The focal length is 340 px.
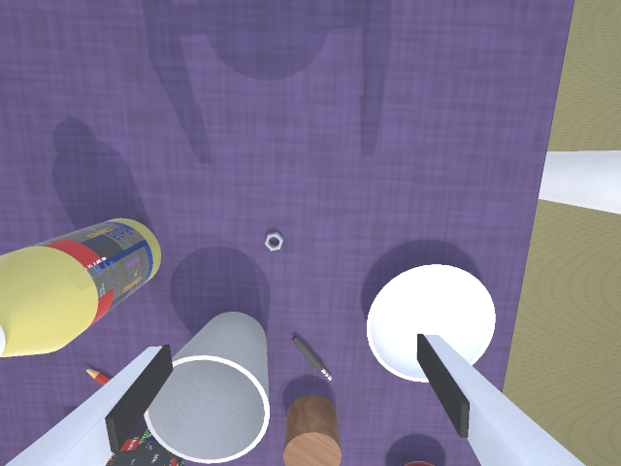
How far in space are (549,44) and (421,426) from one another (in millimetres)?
332

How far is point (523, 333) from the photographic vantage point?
1.248 meters

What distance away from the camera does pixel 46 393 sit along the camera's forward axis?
0.305 meters

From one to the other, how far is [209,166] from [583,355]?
5.195 feet

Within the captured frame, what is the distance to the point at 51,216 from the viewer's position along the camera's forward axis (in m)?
0.269

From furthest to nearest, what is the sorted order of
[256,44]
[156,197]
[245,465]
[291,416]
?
[245,465]
[291,416]
[156,197]
[256,44]

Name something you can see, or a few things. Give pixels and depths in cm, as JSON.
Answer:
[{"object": "plug", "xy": [310, 356], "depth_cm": 29.1}, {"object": "cylinder", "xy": [311, 433], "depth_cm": 26.5}, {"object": "bottle", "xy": [71, 283], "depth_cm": 17.6}, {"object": "nut", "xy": [271, 246], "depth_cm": 27.1}, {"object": "bowl", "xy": [429, 313], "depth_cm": 28.6}, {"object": "cup", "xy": [214, 392], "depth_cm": 27.0}]

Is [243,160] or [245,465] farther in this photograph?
[245,465]

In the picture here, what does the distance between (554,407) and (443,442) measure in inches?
54.56

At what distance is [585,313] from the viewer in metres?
1.232

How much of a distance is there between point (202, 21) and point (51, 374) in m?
0.321

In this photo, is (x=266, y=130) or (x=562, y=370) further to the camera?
(x=562, y=370)

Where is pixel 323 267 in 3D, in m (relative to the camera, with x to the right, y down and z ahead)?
(0.011, 0.029, 0.280)

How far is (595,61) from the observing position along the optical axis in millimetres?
1043

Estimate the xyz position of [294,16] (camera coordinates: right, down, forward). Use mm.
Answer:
(-11, -153, 238)

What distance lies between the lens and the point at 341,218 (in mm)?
271

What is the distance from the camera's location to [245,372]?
20.7 cm

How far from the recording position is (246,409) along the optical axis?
25.1 centimetres
